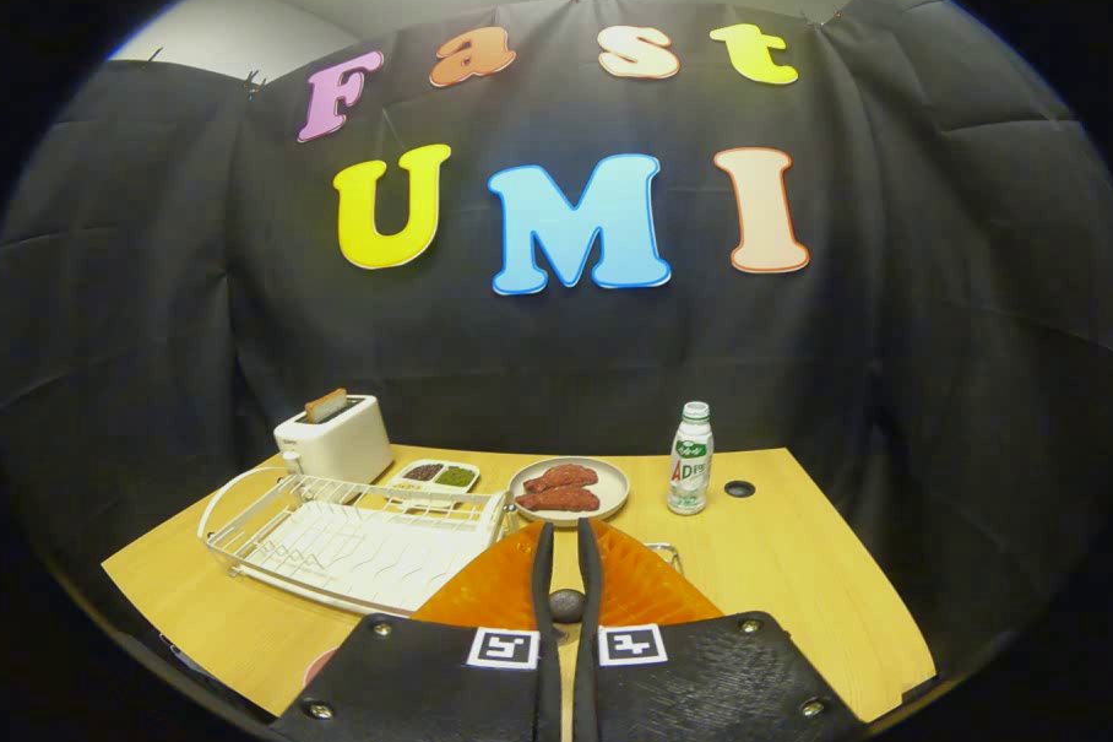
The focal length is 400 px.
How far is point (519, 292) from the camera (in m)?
0.788
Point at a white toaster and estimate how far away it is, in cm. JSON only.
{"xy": [332, 449], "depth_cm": 58.4}
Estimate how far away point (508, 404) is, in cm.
83.9
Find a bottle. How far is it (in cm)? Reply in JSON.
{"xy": [691, 437], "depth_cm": 53.3}
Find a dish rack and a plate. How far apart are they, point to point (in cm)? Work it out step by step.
Dish rack: at (354, 557), depth ~ 44.5 cm
Plate: at (611, 489), depth ~ 64.7 cm
Difference in the image plane ~ 38.0 cm
Depth difference = 64.7 - 44.5 = 20.2 cm
Distance = sqrt(difference in the image plane**2 + depth difference**2) = sqrt(38.0**2 + 20.2**2) = 43.0 cm
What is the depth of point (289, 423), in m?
0.585
